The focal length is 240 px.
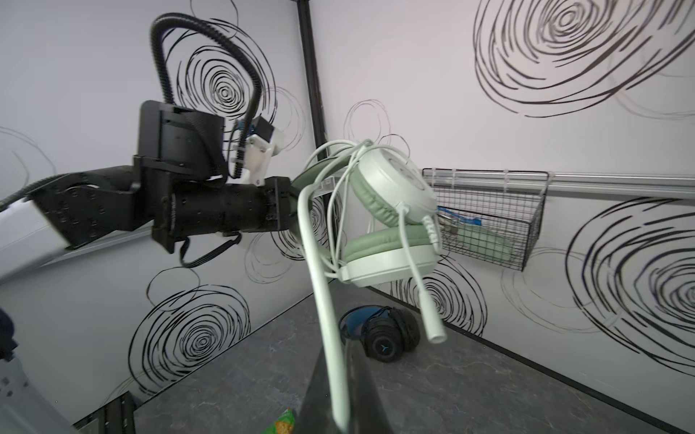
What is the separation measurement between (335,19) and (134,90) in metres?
0.582

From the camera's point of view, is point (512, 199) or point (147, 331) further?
point (147, 331)

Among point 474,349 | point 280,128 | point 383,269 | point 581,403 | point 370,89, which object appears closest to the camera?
point 383,269

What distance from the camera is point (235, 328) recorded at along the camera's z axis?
2.639ft

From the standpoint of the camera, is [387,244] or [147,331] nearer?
[387,244]

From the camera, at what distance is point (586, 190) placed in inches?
17.11

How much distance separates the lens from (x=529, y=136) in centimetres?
49.6

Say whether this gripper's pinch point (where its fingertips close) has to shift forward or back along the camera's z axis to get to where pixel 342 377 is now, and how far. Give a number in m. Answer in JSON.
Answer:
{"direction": "back", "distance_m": 0.024}

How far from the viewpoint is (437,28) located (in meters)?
0.558

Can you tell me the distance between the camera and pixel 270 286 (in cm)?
87.8

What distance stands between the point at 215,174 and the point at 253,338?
646mm

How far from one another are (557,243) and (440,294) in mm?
338

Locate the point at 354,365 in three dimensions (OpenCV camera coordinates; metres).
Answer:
(0.005, 0.045, 0.077)

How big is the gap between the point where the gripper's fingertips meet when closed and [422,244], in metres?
0.168

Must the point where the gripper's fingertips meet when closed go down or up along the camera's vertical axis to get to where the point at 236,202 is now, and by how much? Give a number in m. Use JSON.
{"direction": "up", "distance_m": 0.065}

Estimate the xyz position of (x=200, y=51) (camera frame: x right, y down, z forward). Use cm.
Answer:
(-36.6, -40.6, 63.7)

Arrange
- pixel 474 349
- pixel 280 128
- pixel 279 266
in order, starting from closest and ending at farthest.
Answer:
pixel 474 349, pixel 280 128, pixel 279 266

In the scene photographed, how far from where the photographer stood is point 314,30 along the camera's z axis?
821 mm

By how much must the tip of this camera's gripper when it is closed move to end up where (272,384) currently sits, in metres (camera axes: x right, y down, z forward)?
(-0.165, 0.343, 0.508)

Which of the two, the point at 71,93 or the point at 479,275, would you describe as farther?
the point at 479,275

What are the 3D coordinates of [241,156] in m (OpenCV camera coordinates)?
(-0.127, -0.072, 0.314)

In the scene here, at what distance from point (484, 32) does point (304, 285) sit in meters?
0.903

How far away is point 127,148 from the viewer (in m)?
0.564

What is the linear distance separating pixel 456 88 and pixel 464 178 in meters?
0.197

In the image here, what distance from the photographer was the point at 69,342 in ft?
1.775

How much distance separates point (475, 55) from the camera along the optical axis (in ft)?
1.712

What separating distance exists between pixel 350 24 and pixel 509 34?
436 mm
